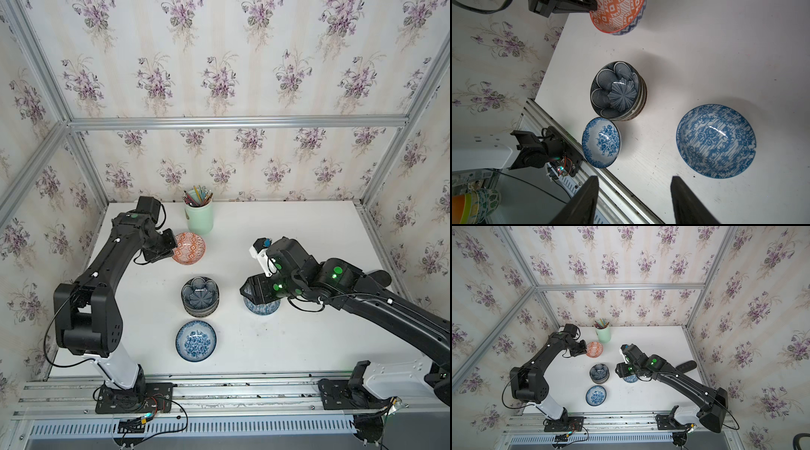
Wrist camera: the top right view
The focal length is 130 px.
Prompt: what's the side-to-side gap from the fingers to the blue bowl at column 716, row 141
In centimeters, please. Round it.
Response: 17 cm to the right

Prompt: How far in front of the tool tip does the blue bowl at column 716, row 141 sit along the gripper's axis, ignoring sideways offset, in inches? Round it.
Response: ~5 in

